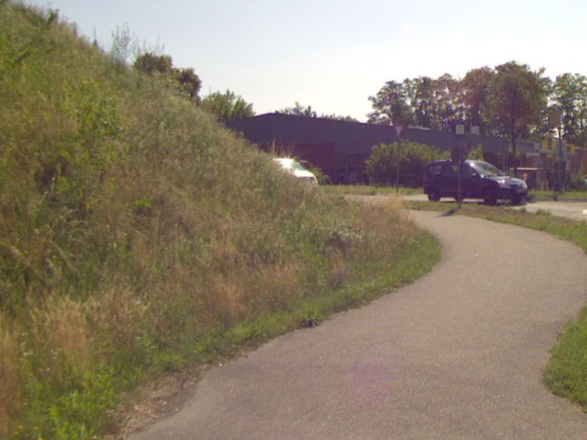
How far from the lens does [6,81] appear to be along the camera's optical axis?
10427 mm

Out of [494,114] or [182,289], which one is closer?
[182,289]

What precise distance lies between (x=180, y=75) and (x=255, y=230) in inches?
2239

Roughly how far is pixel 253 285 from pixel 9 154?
3680 mm

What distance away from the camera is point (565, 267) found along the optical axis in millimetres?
10029

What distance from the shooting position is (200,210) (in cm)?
1053

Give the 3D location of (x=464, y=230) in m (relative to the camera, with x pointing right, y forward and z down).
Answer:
(3.95, 16.04, 0.24)

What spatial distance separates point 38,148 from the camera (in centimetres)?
997

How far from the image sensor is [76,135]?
33.8 ft

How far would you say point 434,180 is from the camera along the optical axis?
27.7m

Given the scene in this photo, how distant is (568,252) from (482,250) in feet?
5.00

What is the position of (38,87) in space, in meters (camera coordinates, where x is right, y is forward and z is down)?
(-3.95, 11.41, -2.01)

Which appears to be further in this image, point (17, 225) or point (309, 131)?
point (309, 131)

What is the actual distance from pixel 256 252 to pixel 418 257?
8.52 ft

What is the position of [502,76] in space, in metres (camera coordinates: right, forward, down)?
(9.19, 30.06, -6.03)

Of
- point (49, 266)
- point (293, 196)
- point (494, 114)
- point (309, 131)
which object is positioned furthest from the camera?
point (309, 131)

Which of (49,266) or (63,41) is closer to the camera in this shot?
(49,266)

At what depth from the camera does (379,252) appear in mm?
11164

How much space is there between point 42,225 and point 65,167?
150 centimetres

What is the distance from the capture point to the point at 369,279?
31.4 ft

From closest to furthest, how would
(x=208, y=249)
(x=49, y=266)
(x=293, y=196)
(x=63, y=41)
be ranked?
(x=49, y=266) < (x=208, y=249) < (x=293, y=196) < (x=63, y=41)

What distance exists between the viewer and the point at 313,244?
11.2 meters

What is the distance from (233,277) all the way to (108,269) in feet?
4.45
